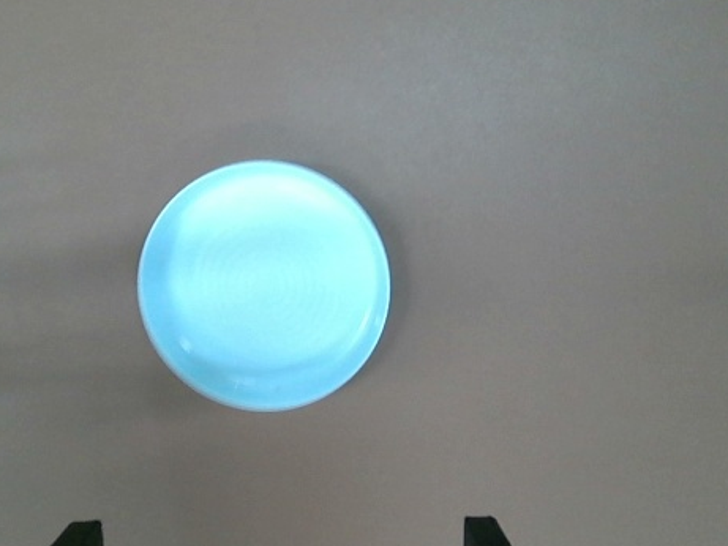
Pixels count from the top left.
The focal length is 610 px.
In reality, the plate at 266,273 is 19 centimetres wide.
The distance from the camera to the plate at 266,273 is 46 centimetres.
